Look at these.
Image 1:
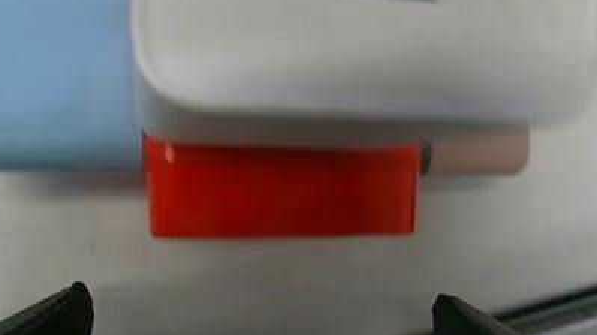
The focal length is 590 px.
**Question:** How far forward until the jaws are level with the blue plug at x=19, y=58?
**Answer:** 0.7 inches

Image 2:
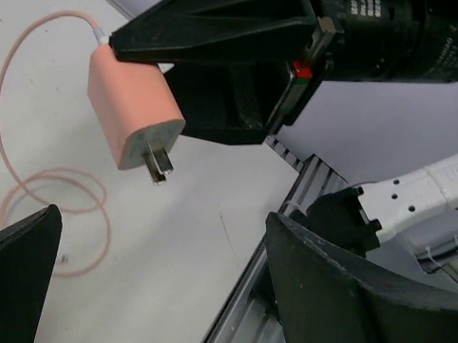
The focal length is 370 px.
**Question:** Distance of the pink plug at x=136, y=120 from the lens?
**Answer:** 5.6 inches

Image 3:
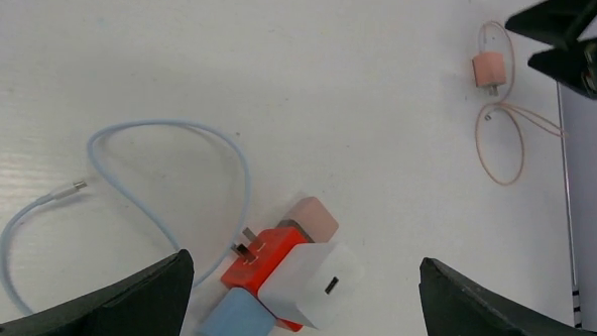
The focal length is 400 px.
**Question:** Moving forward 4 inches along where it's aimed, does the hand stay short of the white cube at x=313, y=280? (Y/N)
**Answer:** N

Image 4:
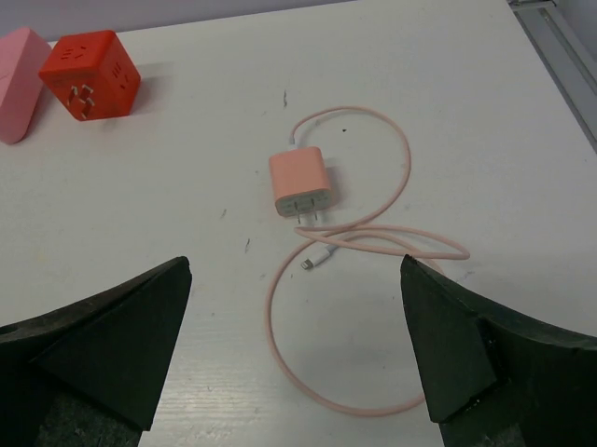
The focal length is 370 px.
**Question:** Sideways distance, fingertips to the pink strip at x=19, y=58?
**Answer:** 11.7 inches to the left

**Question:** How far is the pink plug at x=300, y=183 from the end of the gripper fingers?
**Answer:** 4.9 inches

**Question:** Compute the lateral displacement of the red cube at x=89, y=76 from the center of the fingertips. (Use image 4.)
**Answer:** 7.7 inches to the left

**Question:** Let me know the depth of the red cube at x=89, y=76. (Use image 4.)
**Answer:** 13.1 inches

